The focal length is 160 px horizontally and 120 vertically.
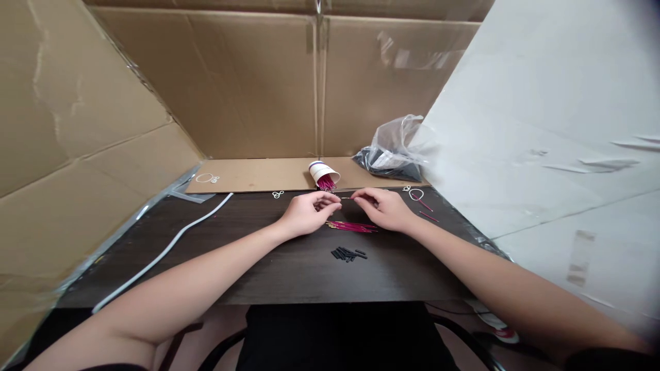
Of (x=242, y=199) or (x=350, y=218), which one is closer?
(x=350, y=218)

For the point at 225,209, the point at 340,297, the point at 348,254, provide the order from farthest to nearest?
1. the point at 225,209
2. the point at 348,254
3. the point at 340,297

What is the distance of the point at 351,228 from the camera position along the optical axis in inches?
14.48

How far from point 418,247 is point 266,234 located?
308 mm

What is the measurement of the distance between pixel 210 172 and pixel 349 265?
52.5 centimetres

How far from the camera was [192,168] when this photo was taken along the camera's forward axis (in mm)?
526

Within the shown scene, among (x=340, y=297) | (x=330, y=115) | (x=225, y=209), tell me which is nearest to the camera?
(x=340, y=297)

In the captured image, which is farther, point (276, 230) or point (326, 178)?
point (326, 178)

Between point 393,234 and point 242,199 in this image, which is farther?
point 242,199

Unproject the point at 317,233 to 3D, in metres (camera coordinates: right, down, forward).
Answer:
(-0.013, 0.134, 0.357)

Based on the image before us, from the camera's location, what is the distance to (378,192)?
0.334 meters

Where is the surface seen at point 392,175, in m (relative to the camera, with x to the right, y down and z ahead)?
(0.205, -0.044, 0.486)

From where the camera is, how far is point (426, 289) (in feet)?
0.924

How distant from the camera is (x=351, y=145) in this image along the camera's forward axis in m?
0.568

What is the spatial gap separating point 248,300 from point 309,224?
0.600ft

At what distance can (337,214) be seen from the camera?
1.336 ft

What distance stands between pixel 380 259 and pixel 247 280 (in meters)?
0.247

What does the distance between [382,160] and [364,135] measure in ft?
0.553

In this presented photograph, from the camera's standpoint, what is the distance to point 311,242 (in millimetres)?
340

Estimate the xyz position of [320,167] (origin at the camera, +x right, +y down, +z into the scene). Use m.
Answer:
(-0.010, -0.069, 0.454)

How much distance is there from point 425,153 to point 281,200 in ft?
1.489

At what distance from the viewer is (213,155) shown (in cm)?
56.1

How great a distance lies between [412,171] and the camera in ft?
1.559
